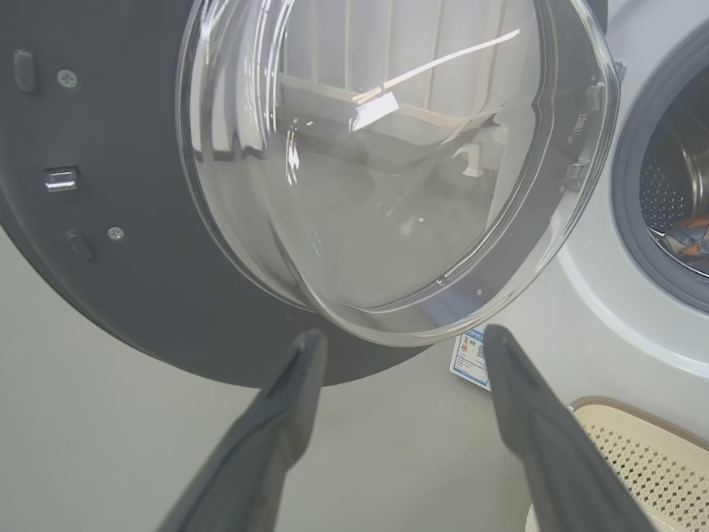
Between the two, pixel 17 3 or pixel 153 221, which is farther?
pixel 153 221

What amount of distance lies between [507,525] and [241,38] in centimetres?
56.6

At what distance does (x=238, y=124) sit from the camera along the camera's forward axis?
0.656 ft

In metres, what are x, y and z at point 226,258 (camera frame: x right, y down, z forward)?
(-0.072, -0.004, 0.242)

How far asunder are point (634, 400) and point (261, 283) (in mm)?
522

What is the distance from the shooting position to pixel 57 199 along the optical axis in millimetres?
194

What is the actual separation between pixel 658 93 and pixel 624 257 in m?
0.19

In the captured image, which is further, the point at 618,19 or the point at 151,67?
the point at 618,19

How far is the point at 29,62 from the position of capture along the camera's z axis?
166 mm

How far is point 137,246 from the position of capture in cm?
21.9

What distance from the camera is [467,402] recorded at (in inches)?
24.73

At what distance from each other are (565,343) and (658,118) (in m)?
0.31

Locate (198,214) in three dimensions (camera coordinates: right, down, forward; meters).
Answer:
(-0.081, -0.027, 0.222)

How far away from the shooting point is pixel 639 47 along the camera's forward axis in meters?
0.34

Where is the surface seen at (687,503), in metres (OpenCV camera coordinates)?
(0.445, 0.323, 0.455)

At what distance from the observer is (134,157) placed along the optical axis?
19.8 centimetres

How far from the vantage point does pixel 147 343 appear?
0.25 meters

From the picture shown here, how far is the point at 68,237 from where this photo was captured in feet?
0.67

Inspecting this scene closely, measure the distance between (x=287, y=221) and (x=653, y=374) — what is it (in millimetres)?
508

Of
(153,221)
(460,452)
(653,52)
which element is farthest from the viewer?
(460,452)

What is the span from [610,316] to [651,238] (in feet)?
0.37

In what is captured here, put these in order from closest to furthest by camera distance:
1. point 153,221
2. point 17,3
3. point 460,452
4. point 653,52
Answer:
point 17,3 → point 153,221 → point 653,52 → point 460,452
